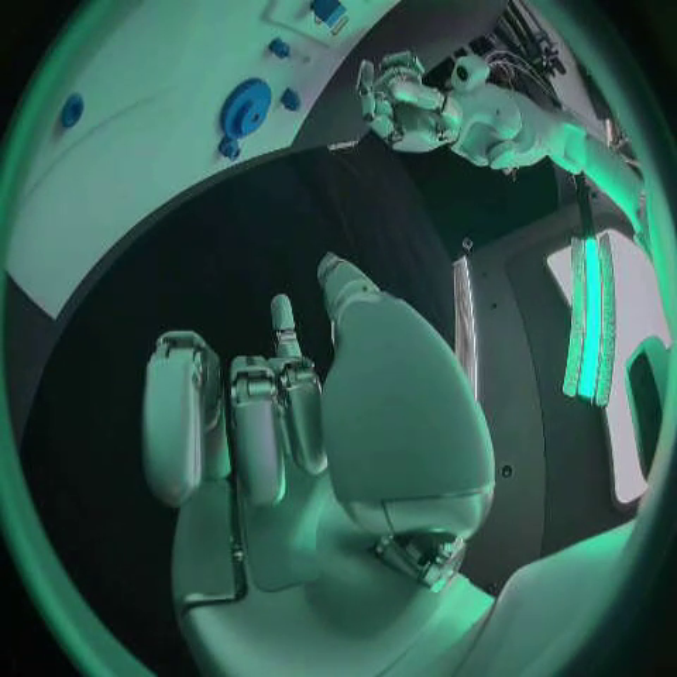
- Give me the range from the camera to the spot at pixel (196, 153).
- Looks like 13.1 cm.
- What's the z-distance of the spot at pixel (200, 151) from the camera?
- About 13.5 cm from the camera.
- What is the distance between the spot at pixel (217, 155) and the spot at pixel (200, 151), measured point to point?
- The distance is about 3.2 cm.
- Estimate how far from the lens the spot at pixel (184, 172) is.
- Maybe 13.6 cm.
- Find the distance between the spot at pixel (215, 147) and the camera.
- Its depth is about 14.7 cm.
- How far off is the spot at pixel (217, 155) from whoever took this picture?
- About 16.2 cm.
- need distance the spot at pixel (215, 147) to the spot at pixel (196, 153)
- Estimated: 2.5 cm.
